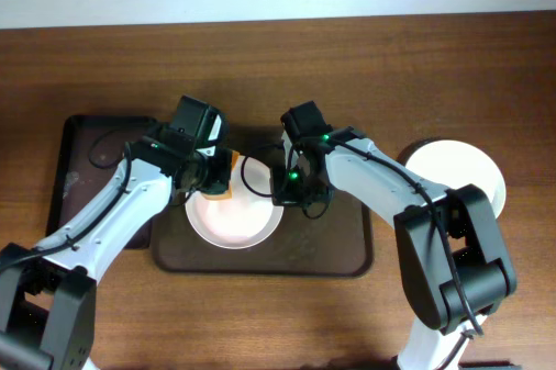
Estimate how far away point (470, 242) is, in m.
0.532
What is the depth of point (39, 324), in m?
0.466
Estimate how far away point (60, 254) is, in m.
0.463
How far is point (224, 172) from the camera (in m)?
0.773
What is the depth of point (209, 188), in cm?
77.9
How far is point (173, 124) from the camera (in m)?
0.668
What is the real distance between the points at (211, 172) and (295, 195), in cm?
15.9
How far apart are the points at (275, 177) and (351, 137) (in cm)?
19.5
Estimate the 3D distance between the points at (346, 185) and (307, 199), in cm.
20.1
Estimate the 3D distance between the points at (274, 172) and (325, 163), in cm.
18.5
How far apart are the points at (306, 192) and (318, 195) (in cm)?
4.9
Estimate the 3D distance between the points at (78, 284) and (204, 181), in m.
0.342
